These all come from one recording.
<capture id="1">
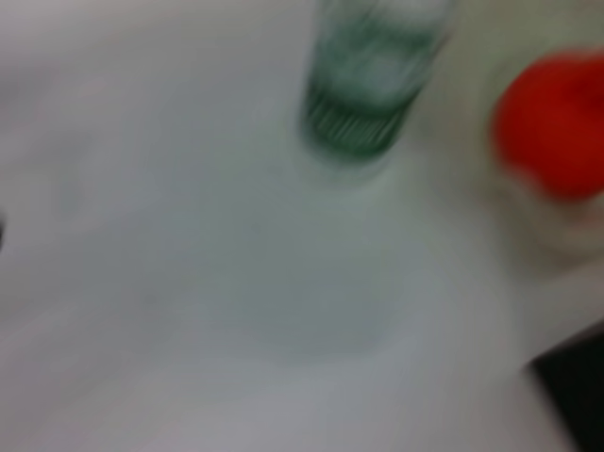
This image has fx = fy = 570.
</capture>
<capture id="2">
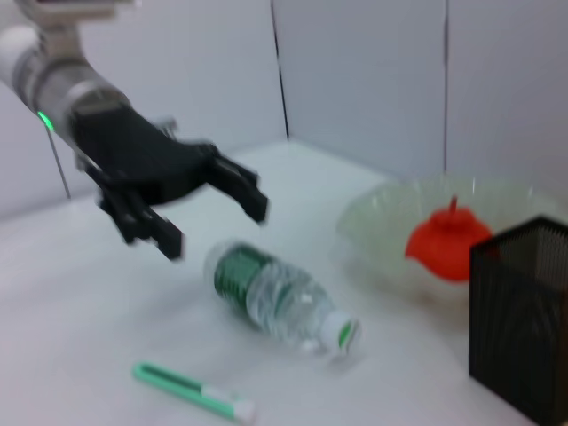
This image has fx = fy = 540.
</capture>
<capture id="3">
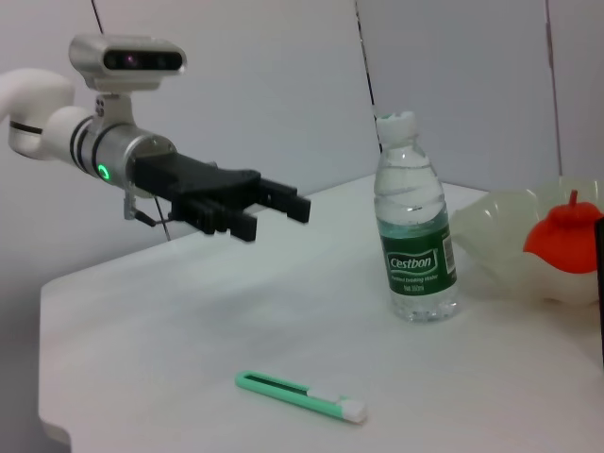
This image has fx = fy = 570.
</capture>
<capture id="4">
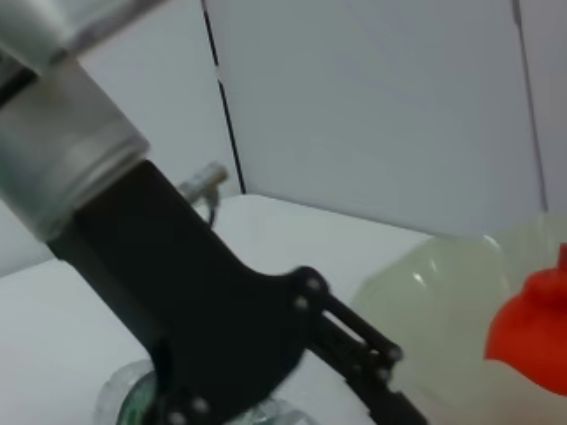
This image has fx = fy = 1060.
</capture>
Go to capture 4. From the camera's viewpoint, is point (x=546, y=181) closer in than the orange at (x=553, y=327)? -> No.
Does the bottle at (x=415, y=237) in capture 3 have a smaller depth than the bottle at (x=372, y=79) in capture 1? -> No.
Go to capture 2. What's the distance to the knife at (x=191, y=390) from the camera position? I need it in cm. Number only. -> 41.7
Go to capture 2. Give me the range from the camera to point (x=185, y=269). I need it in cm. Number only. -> 61.5
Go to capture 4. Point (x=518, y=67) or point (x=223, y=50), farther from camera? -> point (x=223, y=50)
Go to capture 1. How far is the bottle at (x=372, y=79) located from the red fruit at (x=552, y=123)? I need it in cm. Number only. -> 11.3
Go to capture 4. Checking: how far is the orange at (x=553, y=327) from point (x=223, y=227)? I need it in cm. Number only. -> 48.4
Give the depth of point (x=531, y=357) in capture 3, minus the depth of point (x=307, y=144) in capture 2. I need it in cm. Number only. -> -55.6
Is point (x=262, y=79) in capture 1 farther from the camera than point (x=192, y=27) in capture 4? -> No.
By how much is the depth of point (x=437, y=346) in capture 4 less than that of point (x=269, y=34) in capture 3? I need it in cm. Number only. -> 29.8
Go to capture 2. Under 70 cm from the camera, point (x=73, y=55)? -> Yes.
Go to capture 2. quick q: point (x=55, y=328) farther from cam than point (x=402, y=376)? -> Yes.
